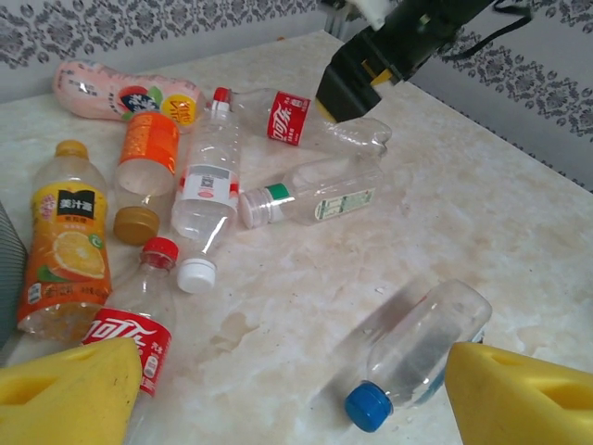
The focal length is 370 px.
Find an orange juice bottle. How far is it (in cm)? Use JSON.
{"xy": [67, 287], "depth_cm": 26.0}
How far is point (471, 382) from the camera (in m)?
0.083
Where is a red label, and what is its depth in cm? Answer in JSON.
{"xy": [289, 108], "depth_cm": 47.0}
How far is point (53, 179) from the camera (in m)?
0.318
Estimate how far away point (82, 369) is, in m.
0.073
